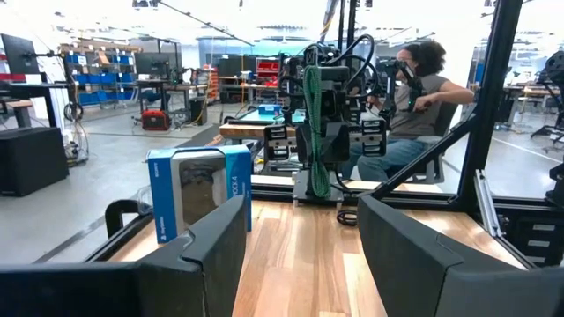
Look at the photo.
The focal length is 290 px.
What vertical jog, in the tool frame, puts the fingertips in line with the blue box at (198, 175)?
0.150 m down
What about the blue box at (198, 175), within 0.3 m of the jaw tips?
no
